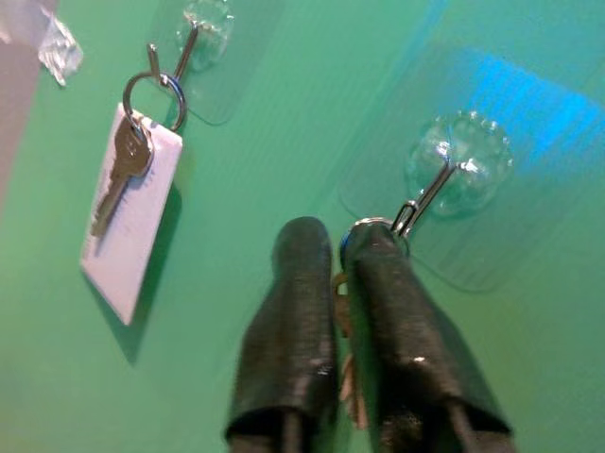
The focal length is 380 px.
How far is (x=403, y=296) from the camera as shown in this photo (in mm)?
69

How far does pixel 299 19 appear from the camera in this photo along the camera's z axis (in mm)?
125

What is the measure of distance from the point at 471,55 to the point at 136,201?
12.9 cm

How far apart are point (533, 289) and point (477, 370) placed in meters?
0.048

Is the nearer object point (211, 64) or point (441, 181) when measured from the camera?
point (441, 181)

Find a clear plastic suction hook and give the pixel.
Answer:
[459,171]

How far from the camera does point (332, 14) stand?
11.9 cm

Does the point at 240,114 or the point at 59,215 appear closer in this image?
the point at 240,114

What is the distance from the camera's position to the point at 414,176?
0.367 feet

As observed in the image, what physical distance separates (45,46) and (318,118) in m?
0.166

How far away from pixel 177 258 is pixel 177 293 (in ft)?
0.052

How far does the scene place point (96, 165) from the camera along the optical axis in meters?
0.184

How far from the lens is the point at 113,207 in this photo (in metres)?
0.163

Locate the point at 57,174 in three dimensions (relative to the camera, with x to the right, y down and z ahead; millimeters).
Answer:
(-129, -25, 202)

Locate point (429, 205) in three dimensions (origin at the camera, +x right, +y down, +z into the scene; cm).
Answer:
(3.7, -0.5, 11.1)

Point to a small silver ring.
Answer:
(370, 221)

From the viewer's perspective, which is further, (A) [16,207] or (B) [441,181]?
(A) [16,207]

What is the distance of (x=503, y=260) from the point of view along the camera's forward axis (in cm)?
10.4

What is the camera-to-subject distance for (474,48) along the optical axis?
0.334ft
